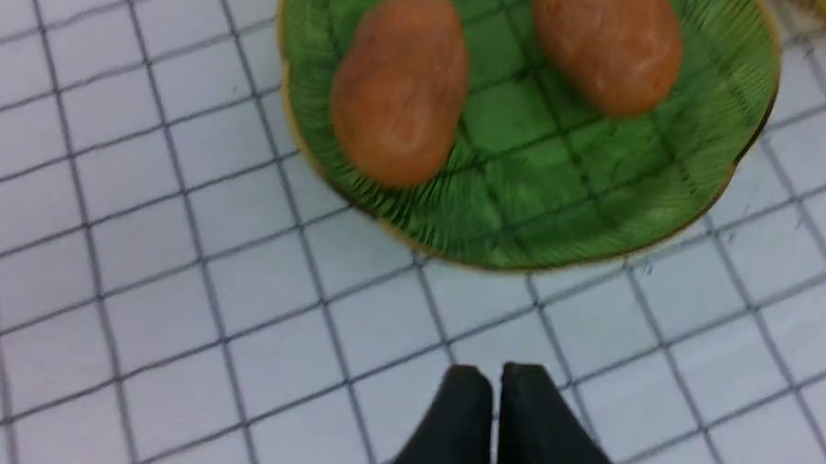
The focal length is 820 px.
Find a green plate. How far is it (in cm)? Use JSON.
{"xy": [567, 185], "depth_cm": 42.0}
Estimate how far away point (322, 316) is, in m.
0.388
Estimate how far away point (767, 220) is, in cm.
42.3
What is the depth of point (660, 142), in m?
0.431
